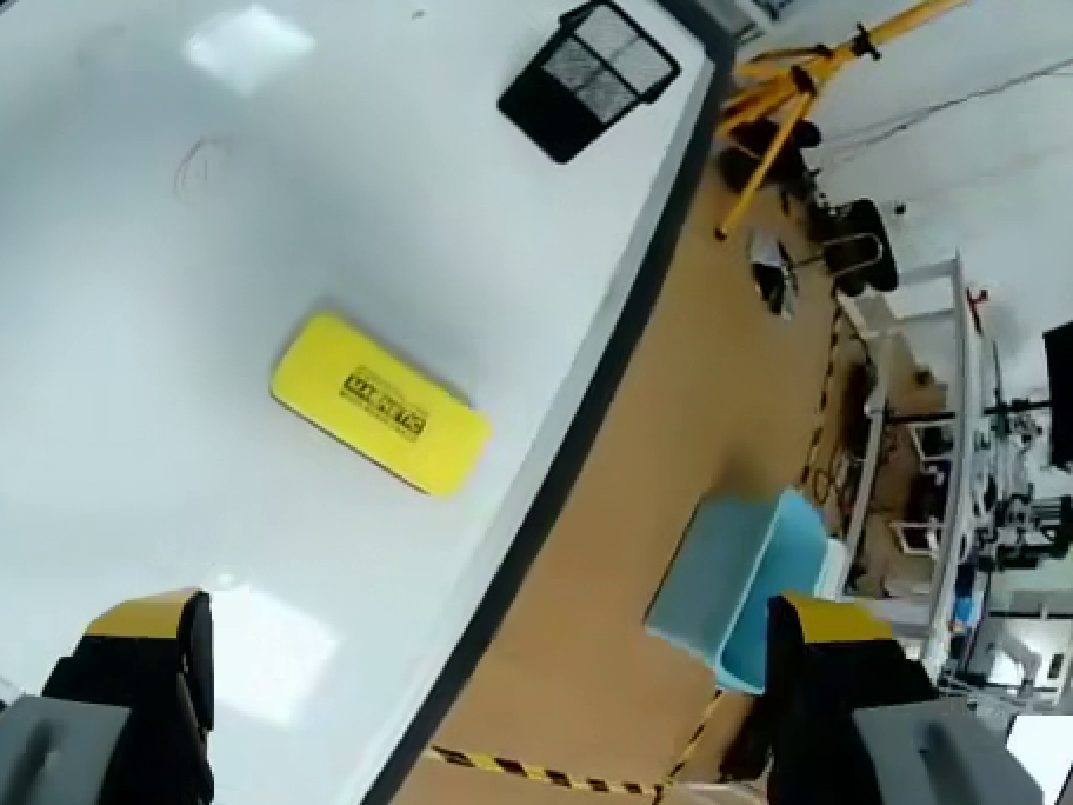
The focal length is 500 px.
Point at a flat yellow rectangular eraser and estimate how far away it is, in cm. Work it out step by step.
Location: (380, 401)
Opposite edges: (288, 345), (474, 465)
Size in pixels = √((474 - 288)² + (465 - 345)²) = 221 px
Actual size ≈ 11.1 cm
Distance from the camera = focal length · actual size / size in pixels = 500 · 11.1 / 221 = 25.1 cm
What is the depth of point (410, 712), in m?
0.25
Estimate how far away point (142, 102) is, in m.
0.22
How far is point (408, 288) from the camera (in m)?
0.28
